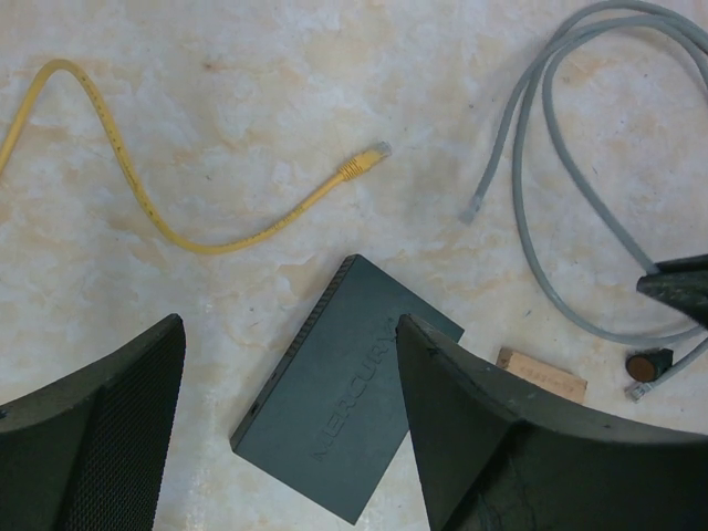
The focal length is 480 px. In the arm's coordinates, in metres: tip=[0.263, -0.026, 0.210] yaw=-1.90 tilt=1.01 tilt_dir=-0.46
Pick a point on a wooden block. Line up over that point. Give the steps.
Wooden block: at (571, 384)
Going straight down, the gripper lands at: (232, 326)
Offset right in the picture ≈ 0.269 m
Offset up in the picture ≈ -0.045 m
Picture right, in the arm's axes = (cos(yaw), sin(yaw)) = (cos(-1.90), sin(-1.90)) = (-0.323, -0.946)
Picture up, in the arm's axes = (-sin(yaw), cos(yaw)) = (0.946, -0.323)
Move = offset right × picture right + offset up × picture up = 0.269 × (-0.323, -0.946) + (-0.045) × (0.946, -0.323) = (-0.129, -0.240) m
Goal = tip + move = (0.263, -0.026) + (-0.129, -0.240) = (0.134, -0.266) m
Distance to move = √((-0.129)² + (-0.240)²) = 0.272 m
Lined up before the move (within 0.02 m)? 0.272 ≥ 0.02, so no
